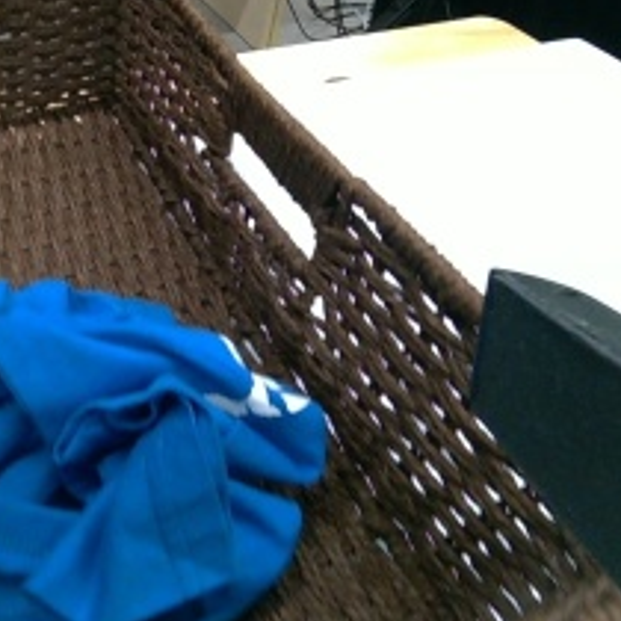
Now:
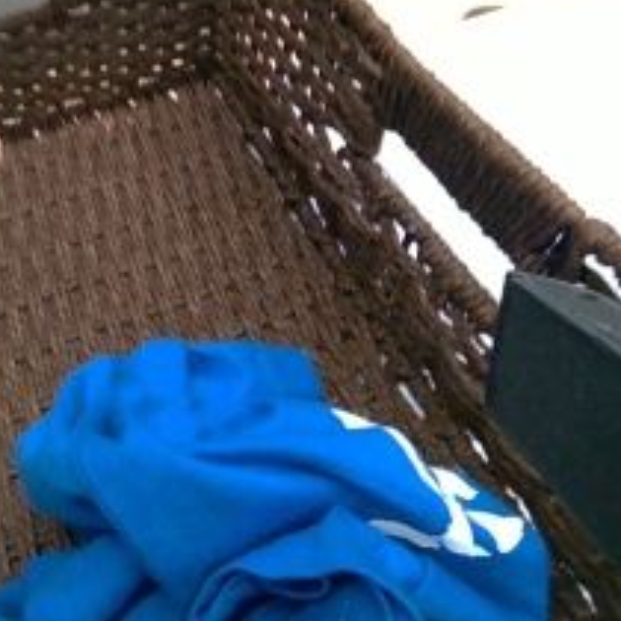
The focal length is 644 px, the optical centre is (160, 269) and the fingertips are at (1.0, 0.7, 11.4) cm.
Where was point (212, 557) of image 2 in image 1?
[74, 402]
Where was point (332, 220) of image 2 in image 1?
[198, 212]
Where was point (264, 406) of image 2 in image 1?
[124, 317]
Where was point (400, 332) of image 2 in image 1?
[245, 296]
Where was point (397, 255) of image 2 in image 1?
[240, 228]
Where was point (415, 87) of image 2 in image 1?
[249, 94]
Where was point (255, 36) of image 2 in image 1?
[145, 69]
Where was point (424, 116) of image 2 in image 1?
[255, 116]
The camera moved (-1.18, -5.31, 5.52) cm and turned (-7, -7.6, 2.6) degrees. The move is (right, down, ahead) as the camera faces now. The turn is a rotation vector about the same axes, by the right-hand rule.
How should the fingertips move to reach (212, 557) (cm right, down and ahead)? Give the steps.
In image 1: (74, 402)
Lens distortion: small
With the camera's turn undone = (74, 402) rotated by (7, 7.6, -2.6) degrees = (165, 322)
Shift in y = 322 - 557 = -235 px
Pixels from centre = 322 - 269 = 53 px
Depth = (focal length · move down - pixels from centre · move ahead) / shift = (644 · (-5.31) - 53 · 5.52) / (-235) = (-3419.64 - 292.56) / (-235) = -3712.2 / (-235) = 15.8 cm
Right of the camera = (x - centre x) · depth / focal length = (212 - 160) · 15.8 / 644 = 1.3 cm
Down from the camera = (y - centre y) · depth / focal length = (557 - 269) · 15.8 / 644 = 7.1 cm
From the fingertips = (right, down, depth) - fingertips = (1.3, 7.1, 15.8) - (1.0, 0.7, 11.4) = (0.3, 6.4, 4.4) cm
Would closing now pinch that exact spot? no
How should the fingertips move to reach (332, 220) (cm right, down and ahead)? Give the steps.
In image 1: (198, 212)
Lens distortion: small
With the camera's turn undone = (198, 212) rotated by (7, 7.6, -2.6) degrees = (282, 126)
Shift in y = 126 - 220 = -94 px
Pixels from centre = 126 - 269 = -143 px
Depth = (focal length · move down - pixels from centre · move ahead) / shift = (644 · (-5.31) - (-143) · 5.52) / (-94) = (-3419.64 - (-789.36)) / (-94) = -2630.28 / (-94) = 28.0 cm
Right of the camera = (x - centre x) · depth / focal length = (332 - 160) · 28.0 / 644 = 7.5 cm
Down from the camera = (y - centre y) · depth / focal length = (220 - 269) · 28.0 / 644 = -2.1 cm
From the fingertips = (right, down, depth) - fingertips = (7.5, -2.1, 28.0) - (1.0, 0.7, 11.4) = (6.5, -2.8, 16.6) cm
Would closing now pinch that exact spot? no
